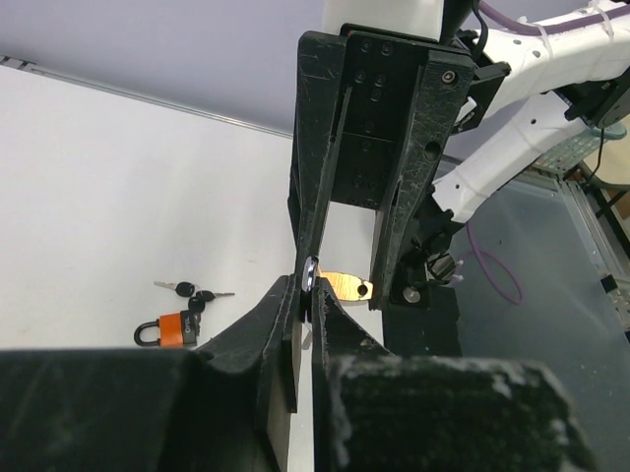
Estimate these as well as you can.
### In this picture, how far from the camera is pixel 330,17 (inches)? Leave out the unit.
7.3

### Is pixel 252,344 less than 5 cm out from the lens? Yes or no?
No.

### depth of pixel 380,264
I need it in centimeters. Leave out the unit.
18.5

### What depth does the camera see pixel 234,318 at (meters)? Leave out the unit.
0.530

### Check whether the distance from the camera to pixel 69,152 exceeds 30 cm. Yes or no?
Yes.

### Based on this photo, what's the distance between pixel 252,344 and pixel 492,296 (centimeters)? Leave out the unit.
69.7

